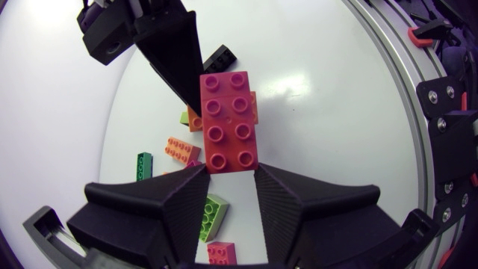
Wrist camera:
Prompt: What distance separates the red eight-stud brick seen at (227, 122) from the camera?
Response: Roughly 10.3 centimeters from the viewpoint.

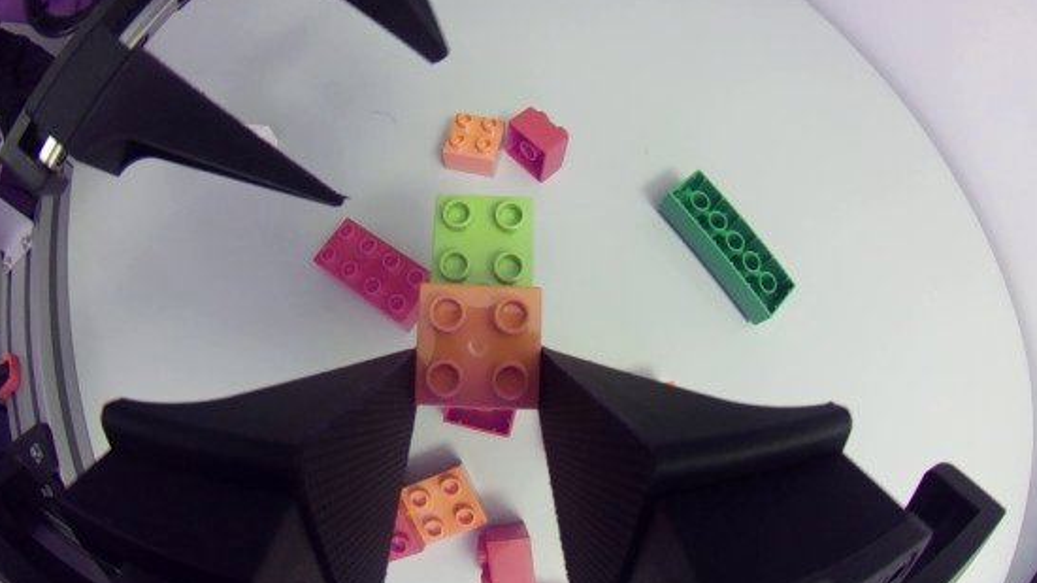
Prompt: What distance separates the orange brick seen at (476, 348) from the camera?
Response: Roughly 10.7 centimeters from the viewpoint.

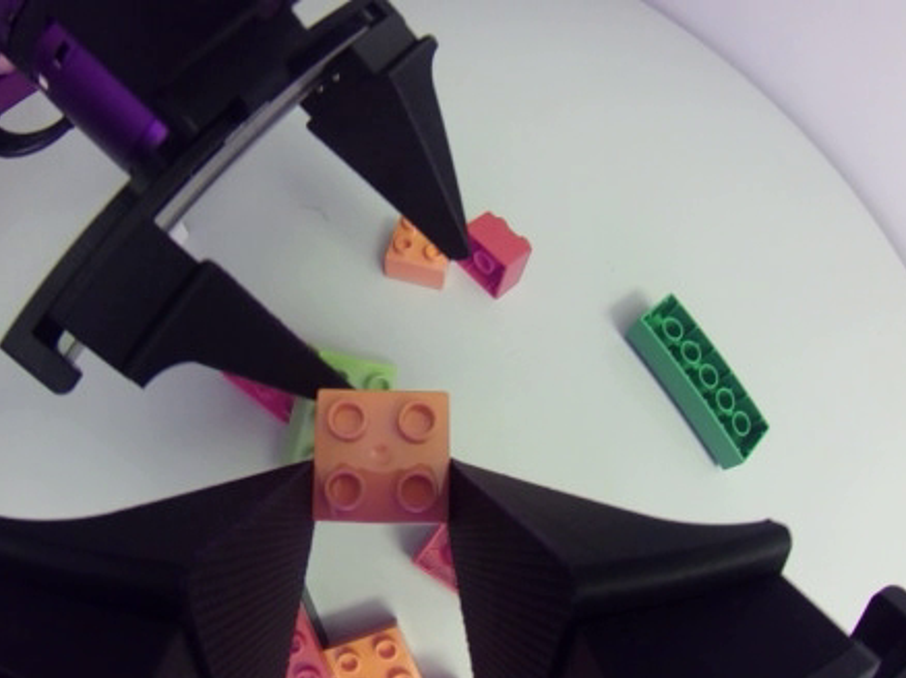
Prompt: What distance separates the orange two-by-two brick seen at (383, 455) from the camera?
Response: Roughly 10.7 centimeters from the viewpoint.

